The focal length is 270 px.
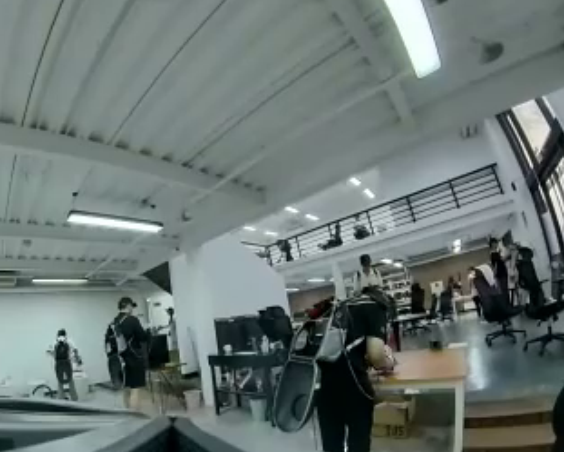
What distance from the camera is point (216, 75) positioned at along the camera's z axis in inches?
71.30

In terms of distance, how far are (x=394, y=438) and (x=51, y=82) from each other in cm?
386.9

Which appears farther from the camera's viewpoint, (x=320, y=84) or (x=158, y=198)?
(x=158, y=198)

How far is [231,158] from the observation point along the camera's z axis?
2829 mm

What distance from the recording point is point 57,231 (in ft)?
9.461

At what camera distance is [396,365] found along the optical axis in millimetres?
2039

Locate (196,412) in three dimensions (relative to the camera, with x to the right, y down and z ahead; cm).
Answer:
(-106.0, 266.0, 320.5)

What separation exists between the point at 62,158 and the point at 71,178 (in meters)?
0.669

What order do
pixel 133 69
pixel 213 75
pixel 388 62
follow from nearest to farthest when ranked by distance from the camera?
pixel 133 69 → pixel 213 75 → pixel 388 62

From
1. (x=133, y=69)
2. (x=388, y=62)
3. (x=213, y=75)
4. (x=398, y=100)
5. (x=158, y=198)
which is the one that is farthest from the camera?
(x=158, y=198)

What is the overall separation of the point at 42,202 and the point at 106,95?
174.3cm

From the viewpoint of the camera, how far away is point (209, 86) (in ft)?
6.168

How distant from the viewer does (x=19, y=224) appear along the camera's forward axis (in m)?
2.459

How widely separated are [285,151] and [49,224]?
310.3 centimetres

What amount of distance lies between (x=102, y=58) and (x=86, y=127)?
650 mm

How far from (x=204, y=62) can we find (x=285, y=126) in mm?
1043

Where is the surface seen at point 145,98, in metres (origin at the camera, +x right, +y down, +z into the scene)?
(-0.890, -0.951, 1.761)

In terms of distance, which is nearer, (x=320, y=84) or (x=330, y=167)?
(x=320, y=84)

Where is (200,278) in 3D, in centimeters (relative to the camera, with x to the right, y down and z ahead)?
(-131.9, 85.4, 434.4)

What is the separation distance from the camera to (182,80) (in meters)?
1.748

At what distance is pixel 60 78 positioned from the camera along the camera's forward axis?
128.8cm

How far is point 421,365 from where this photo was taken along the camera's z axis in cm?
191.9

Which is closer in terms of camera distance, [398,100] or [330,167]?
[398,100]
